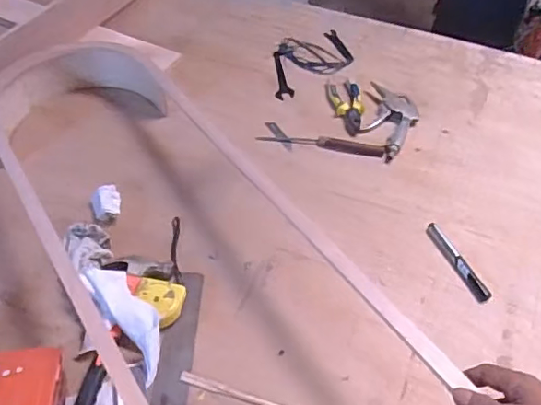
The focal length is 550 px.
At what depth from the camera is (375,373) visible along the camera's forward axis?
0.71m

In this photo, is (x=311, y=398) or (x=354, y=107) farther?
(x=354, y=107)

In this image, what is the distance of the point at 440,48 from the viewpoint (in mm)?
1109

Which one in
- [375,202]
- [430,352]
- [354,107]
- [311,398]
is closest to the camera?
[430,352]

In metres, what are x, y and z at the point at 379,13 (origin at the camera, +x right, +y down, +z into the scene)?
(0.506, -0.881, 2.541)

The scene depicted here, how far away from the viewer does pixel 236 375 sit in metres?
0.71

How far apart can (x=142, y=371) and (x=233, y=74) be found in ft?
2.05

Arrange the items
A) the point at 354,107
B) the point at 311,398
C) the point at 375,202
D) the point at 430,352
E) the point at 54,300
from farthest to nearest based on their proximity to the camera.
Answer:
the point at 354,107 > the point at 375,202 > the point at 54,300 > the point at 311,398 > the point at 430,352

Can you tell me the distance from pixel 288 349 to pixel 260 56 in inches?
25.07

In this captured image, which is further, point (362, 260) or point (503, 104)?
point (503, 104)

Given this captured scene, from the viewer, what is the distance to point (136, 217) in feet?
2.84

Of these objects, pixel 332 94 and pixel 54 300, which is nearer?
pixel 54 300

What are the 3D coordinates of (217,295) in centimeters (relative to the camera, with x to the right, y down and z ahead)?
(-7.5, 13.3, 77.9)

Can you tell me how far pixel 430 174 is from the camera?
3.038 feet

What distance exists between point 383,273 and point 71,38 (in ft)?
2.58

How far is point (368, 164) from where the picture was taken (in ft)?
3.07

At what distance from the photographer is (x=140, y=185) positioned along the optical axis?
921mm

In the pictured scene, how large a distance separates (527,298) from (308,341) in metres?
0.32

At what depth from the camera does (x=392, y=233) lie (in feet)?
2.78

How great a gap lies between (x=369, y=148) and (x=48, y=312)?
577 millimetres

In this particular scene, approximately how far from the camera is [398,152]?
0.95 metres

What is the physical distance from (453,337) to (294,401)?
0.782 ft

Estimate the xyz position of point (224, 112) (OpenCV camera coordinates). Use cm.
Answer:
(-8.7, -16.9, 103.0)
